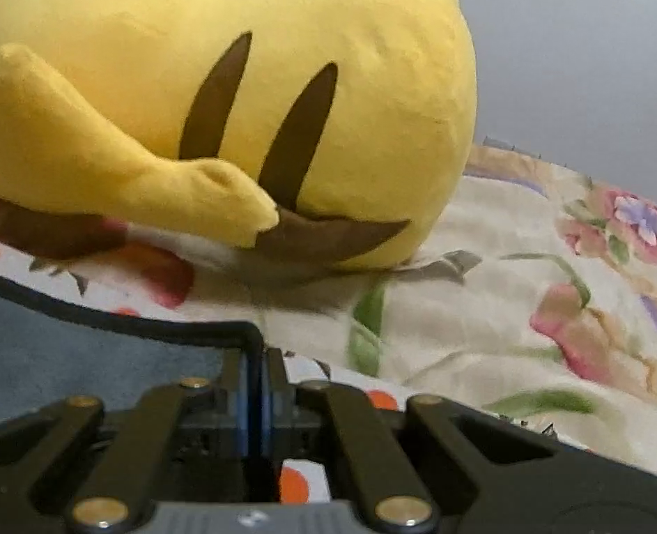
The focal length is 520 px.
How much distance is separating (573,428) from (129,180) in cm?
30.6

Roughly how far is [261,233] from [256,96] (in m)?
0.081

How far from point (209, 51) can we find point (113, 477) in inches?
11.25

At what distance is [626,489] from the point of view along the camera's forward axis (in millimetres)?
59

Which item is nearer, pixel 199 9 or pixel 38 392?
pixel 38 392

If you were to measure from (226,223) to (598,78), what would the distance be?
1326 mm

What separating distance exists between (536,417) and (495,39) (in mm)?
1184

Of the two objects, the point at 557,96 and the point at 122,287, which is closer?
the point at 122,287

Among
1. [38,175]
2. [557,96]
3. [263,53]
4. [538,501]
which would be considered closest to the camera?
[538,501]

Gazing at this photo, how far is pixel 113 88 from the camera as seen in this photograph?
11.15 inches

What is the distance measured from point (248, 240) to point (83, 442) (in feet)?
0.742

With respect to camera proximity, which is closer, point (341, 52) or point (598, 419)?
point (341, 52)

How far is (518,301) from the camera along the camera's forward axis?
404mm

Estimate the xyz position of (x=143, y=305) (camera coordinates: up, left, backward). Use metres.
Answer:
(-0.021, 0.098, -0.262)

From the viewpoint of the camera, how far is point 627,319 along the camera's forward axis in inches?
17.09

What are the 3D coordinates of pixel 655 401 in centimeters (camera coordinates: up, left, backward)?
(-10.7, -26.3, -34.0)

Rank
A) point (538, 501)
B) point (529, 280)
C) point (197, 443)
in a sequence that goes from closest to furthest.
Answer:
point (538, 501), point (197, 443), point (529, 280)

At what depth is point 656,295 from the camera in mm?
496

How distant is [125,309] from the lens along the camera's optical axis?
0.838 feet

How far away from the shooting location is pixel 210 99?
11.70 inches

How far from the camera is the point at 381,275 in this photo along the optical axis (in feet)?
1.245

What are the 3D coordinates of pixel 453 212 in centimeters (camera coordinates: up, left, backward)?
(5.2, -12.4, -49.6)

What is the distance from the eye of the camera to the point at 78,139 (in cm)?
23.8
